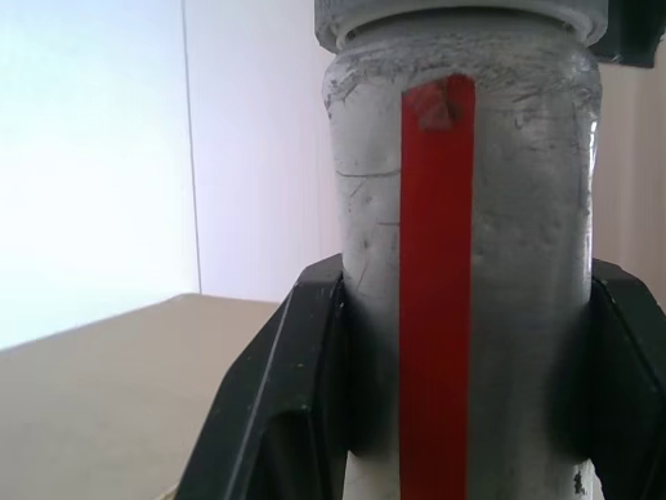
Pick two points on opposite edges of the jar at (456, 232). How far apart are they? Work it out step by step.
True span ≈ 3.6 cm
Edge pixels: (342, 232), (590, 232)
Span in the image = 590 - 342 = 248 px
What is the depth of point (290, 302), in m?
0.073
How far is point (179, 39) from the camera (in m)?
0.774
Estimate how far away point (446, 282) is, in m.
0.066
